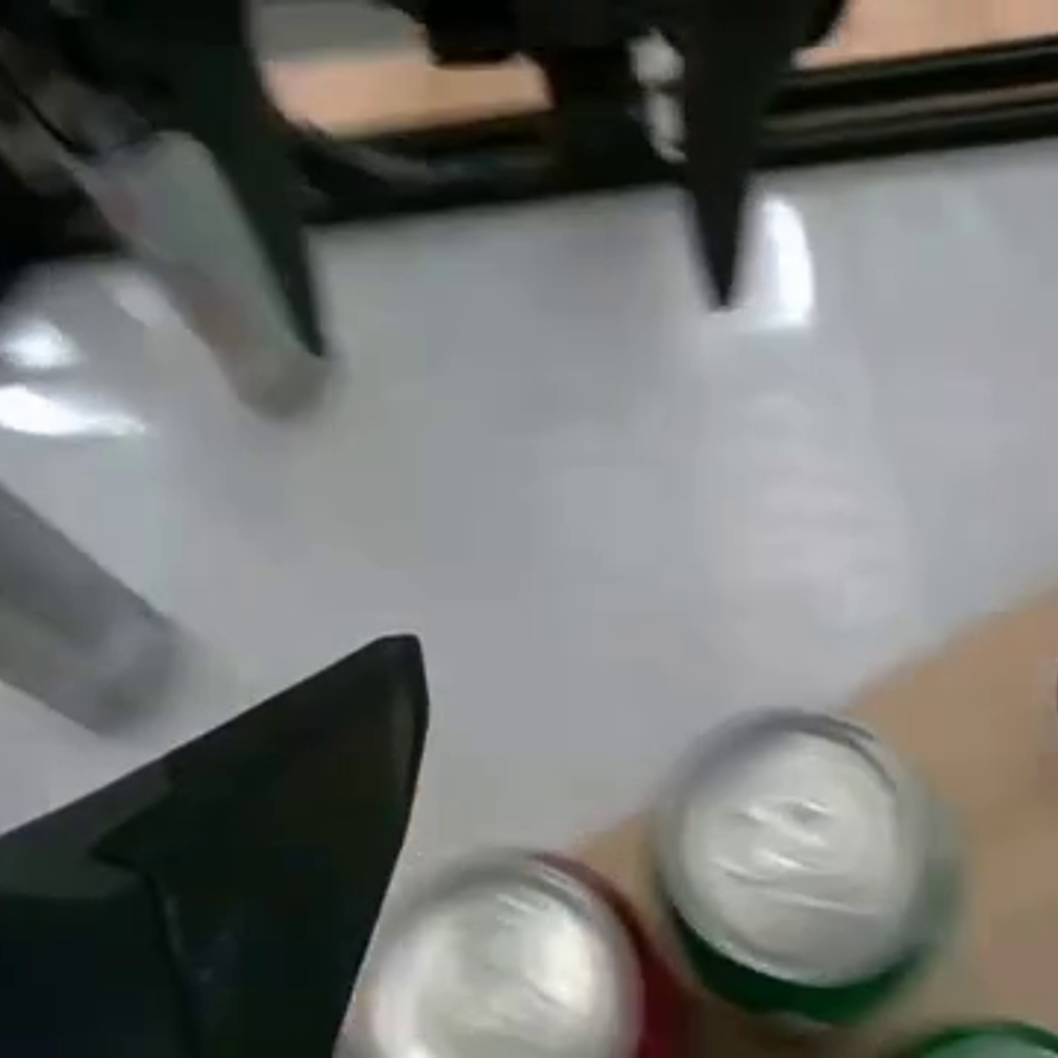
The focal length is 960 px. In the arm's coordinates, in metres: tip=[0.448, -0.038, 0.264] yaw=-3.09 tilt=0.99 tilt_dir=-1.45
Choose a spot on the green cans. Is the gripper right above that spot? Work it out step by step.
Green cans: at (794, 856)
Spot straight below the gripper: (765, 917)
Offset right in the picture ≈ 0.008 m
Offset up in the picture ≈ 0.012 m
Picture right, in the arm's axes = (cos(yaw), sin(yaw)) = (cos(-3.09), sin(-3.09)) = (-0.999, -0.052)
Picture up, in the arm's axes = (-sin(yaw), cos(yaw)) = (0.052, -0.999)
Move = offset right · picture right + offset up · picture up = 0.008 · (-0.999, -0.052) + 0.012 · (0.052, -0.999) = (-0.007, -0.012) m
New position = tip + move = (0.448, -0.038) + (-0.007, -0.012) = (0.441, -0.050) m
Length of the move = √((-0.007)² + (-0.012)²) = 0.014 m
Lined up (within 0.02 m)? 0.014 < 0.02, so yes
